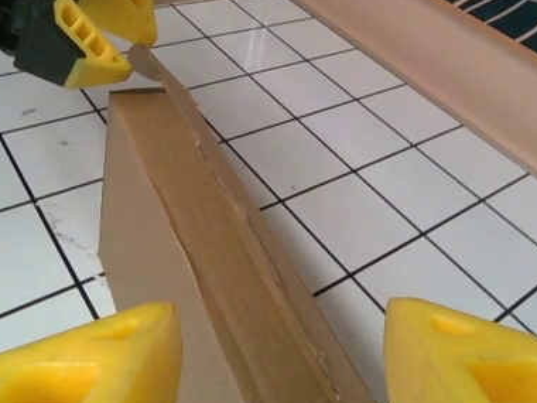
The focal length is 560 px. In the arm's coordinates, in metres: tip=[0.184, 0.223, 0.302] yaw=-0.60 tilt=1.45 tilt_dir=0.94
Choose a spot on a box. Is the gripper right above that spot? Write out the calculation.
Box: pixel (187, 229)
Spot straight below the gripper: below the image
Offset right in the image ≈ -0.021 m
Offset up in the image ≈ 0.140 m
Image right, in the arm's axes = (cos(yaw), sin(yaw)) = (cos(-0.60), sin(-0.60)) = (0.825, -0.565)
Image up, in the arm's axes = (-sin(yaw), cos(yaw)) = (0.565, 0.825)
Move = offset right × image right + offset up × image up = -0.021 × (0.825, -0.565) + 0.140 × (0.565, 0.825) = (0.062, 0.127) m
Target = tip + move = (0.184, 0.223) + (0.062, 0.127) = (0.246, 0.350) m
Distance to move = √(0.062² + 0.127²) = 0.141 m
Lined up (within 0.02 m)? 0.141 ≥ 0.02, so no
